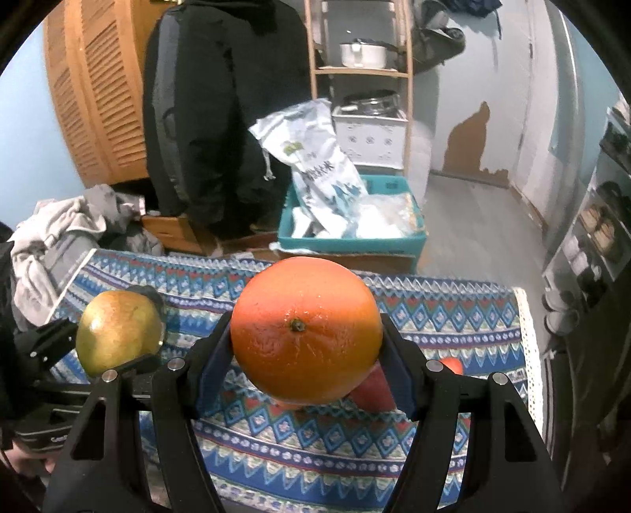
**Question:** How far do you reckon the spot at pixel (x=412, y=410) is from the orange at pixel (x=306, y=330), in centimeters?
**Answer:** 4.5 cm.

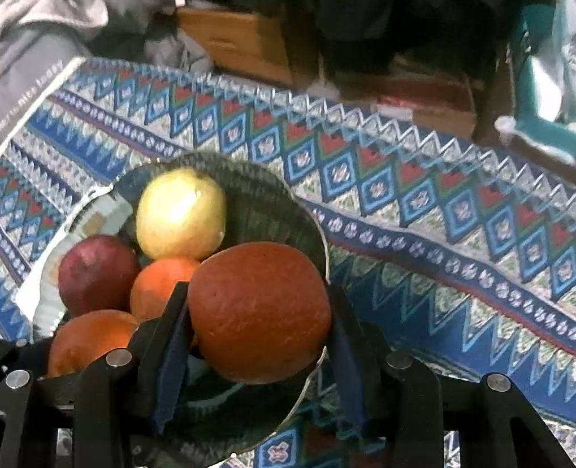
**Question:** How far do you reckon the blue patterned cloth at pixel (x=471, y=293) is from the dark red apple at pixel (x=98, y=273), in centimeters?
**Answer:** 26.2 cm.

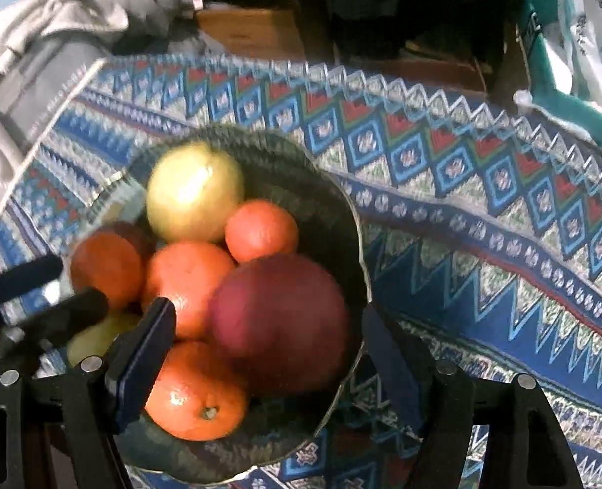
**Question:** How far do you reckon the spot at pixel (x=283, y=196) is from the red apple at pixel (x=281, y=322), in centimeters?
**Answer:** 10.8 cm.

